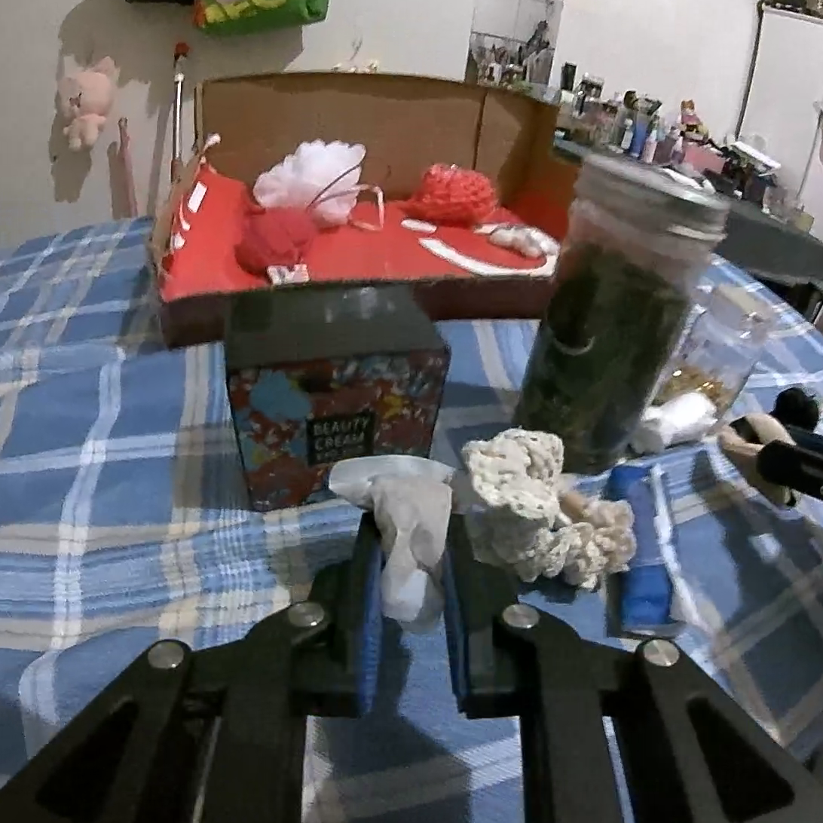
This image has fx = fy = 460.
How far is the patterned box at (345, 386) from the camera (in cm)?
14.1
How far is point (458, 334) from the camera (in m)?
0.248
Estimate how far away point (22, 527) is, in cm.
13.2
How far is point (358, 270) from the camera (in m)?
0.312
